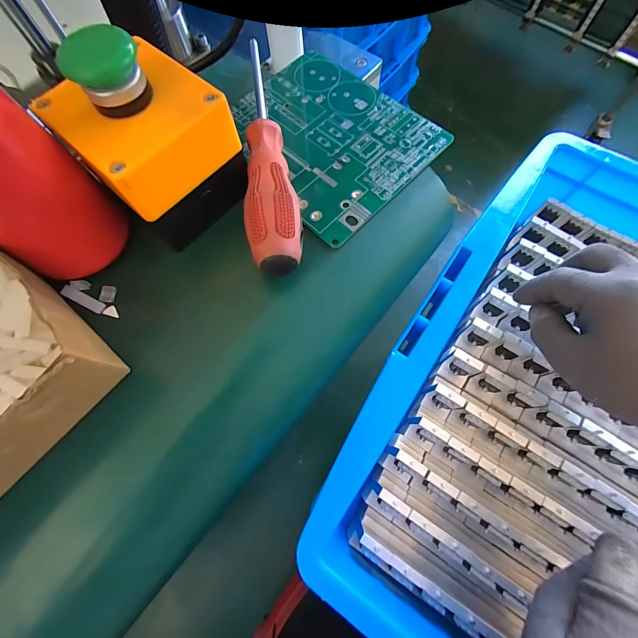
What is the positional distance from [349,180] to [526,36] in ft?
5.710

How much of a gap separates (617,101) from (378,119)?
5.532 ft

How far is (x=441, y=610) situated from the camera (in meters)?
0.222

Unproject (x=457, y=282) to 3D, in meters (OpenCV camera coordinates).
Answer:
(0.111, -0.029, 0.260)

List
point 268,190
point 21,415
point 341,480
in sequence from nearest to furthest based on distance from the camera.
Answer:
point 21,415
point 268,190
point 341,480

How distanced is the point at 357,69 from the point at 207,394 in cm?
43.2

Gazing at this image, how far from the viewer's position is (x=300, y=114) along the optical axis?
0.791 feet

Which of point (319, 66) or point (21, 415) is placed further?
point (319, 66)

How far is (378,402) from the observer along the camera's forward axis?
0.233 metres

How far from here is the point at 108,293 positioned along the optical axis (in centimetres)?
19.7

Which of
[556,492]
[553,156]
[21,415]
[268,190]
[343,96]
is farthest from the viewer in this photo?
[553,156]

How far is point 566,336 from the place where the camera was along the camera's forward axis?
221 mm

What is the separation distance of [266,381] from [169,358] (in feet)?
0.196

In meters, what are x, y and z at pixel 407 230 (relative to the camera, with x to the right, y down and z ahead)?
(0.063, -0.064, 0.232)

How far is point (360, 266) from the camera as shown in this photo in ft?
0.712

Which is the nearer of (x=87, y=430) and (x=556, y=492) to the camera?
(x=87, y=430)

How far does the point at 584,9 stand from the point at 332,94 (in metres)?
1.626

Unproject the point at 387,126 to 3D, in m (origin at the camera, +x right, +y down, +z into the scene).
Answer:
(0.049, -0.138, 0.233)

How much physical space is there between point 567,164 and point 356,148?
225 mm

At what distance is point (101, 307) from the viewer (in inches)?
7.69

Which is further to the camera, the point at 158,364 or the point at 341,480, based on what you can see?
the point at 341,480

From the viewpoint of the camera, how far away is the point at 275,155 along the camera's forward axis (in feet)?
0.653

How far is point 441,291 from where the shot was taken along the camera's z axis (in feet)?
0.858
